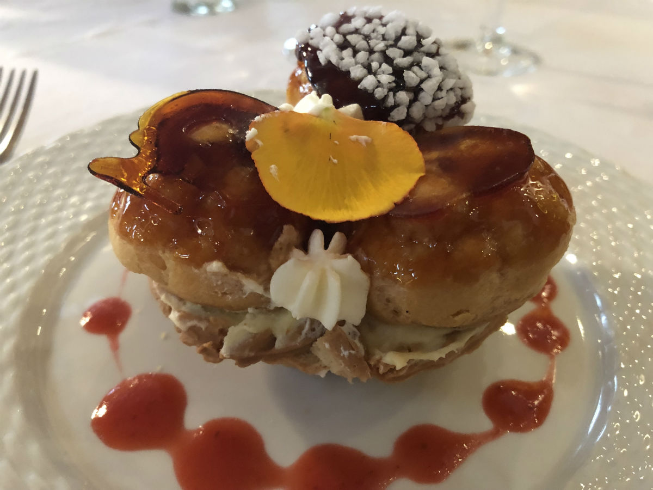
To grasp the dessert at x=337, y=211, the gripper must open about 9.8 cm.
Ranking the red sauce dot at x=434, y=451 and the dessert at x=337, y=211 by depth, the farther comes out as the red sauce dot.
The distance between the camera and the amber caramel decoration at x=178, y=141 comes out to 14.9 cm.
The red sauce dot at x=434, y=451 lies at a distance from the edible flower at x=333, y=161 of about 7.1 cm.
